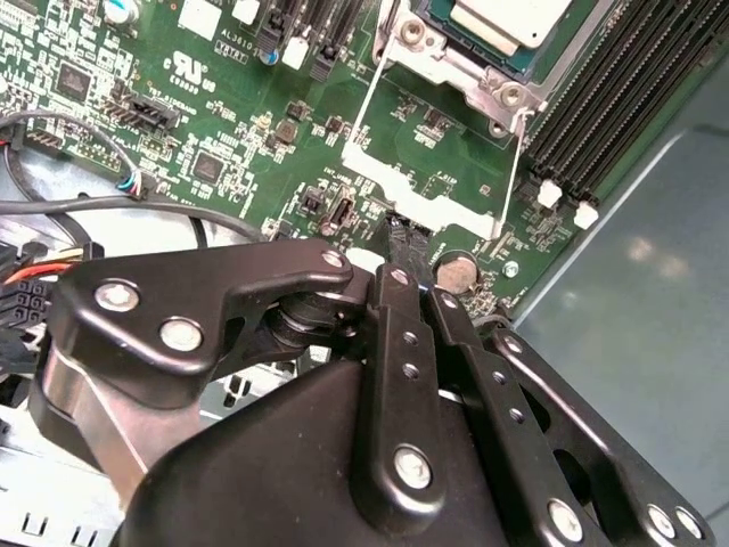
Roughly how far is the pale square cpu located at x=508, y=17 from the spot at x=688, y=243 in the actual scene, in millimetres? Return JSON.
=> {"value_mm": 104}
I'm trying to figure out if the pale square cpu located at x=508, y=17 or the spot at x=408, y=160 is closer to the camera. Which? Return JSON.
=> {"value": "pale square cpu located at x=508, y=17"}
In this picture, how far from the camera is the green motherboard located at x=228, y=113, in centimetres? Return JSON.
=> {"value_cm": 18.2}
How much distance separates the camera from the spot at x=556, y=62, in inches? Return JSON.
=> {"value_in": 6.9}
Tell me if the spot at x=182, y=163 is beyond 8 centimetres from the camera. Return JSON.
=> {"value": true}
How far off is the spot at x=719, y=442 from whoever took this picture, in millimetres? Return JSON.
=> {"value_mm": 125}
